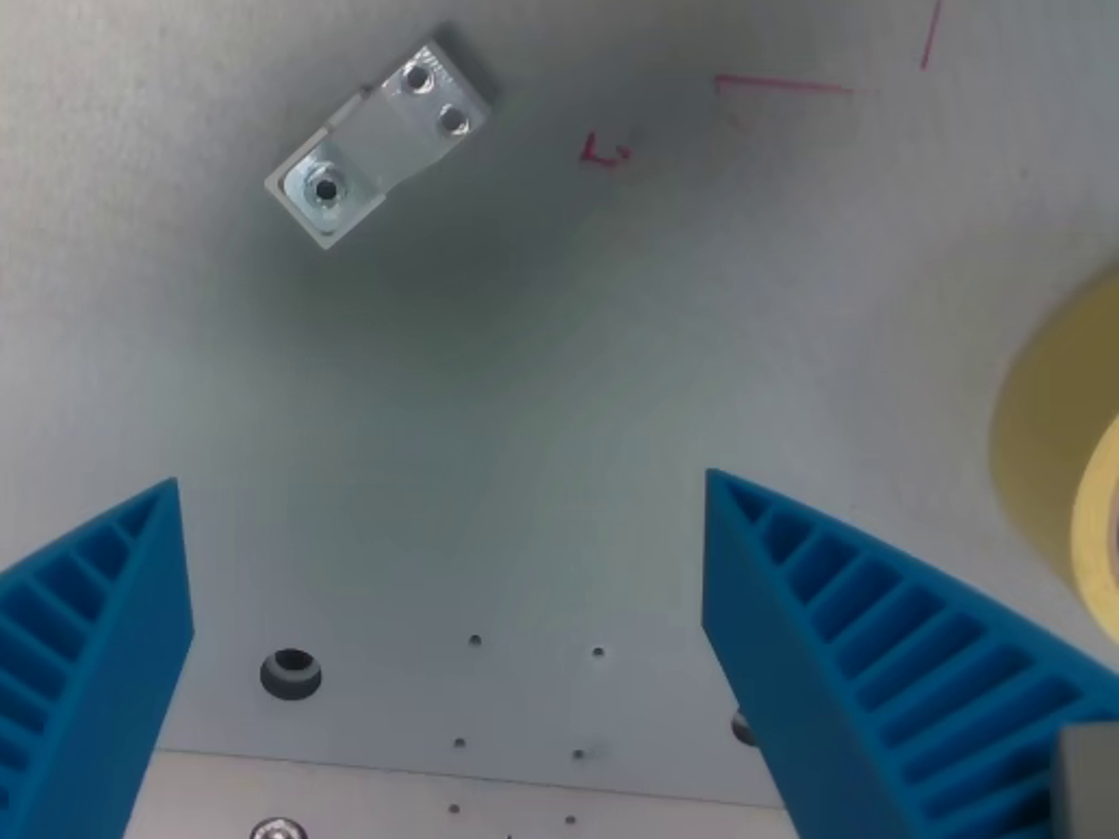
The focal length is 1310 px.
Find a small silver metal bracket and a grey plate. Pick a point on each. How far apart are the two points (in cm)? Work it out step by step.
Small silver metal bracket: at (378, 139), depth ~ 29.8 cm
Grey plate: at (447, 402), depth ~ 35.3 cm
Difference across the image ~ 6.1 cm
Depth difference = 35.3 - 29.8 = 5.5 cm
Distance = sqrt(difference across the image**2 + depth difference**2) = sqrt(6.1**2 + 5.5**2) = 8.2 cm
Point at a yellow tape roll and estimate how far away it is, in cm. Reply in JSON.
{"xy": [1065, 432], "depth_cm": 33.3}
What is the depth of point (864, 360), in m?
0.350
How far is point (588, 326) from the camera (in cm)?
34.5
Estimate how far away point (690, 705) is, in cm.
39.2
